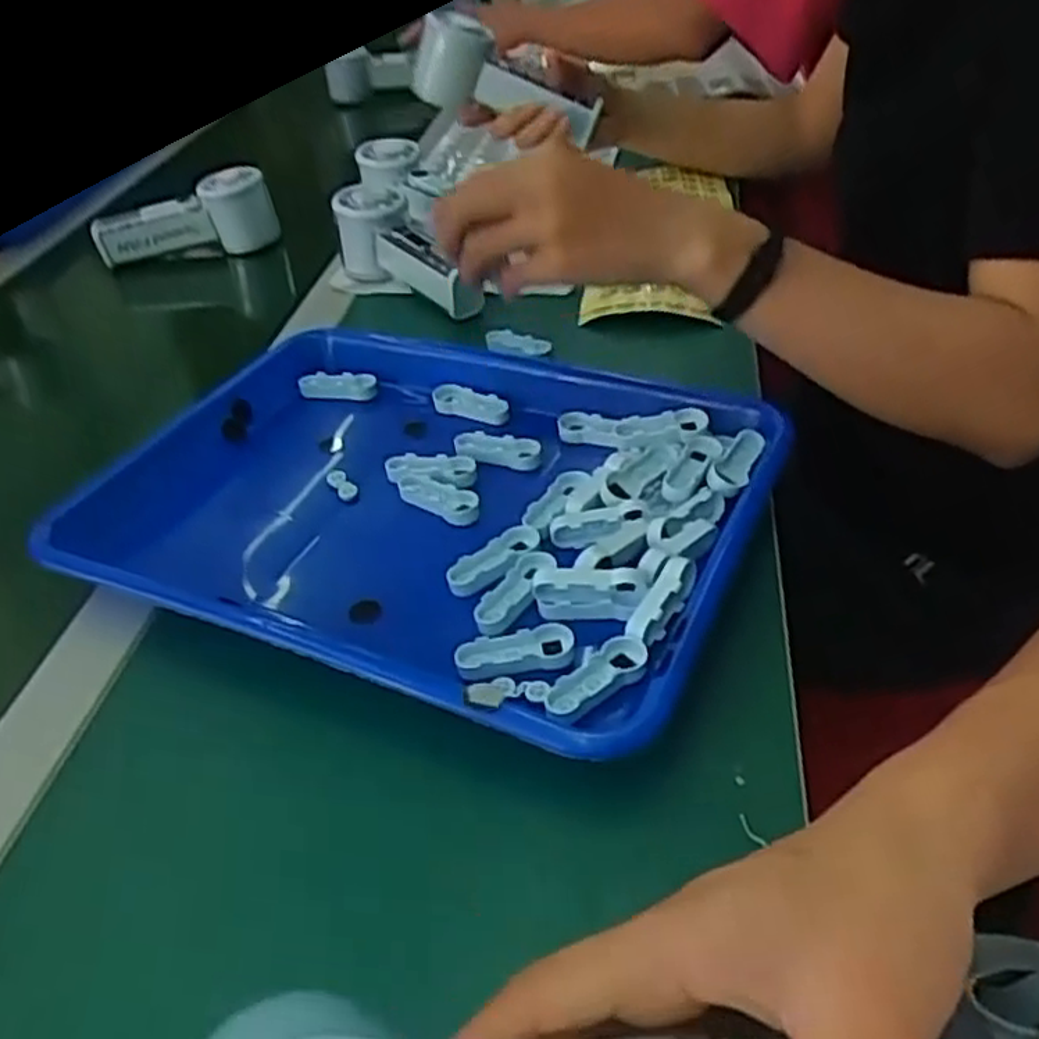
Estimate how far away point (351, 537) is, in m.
0.438
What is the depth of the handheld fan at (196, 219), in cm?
70.4
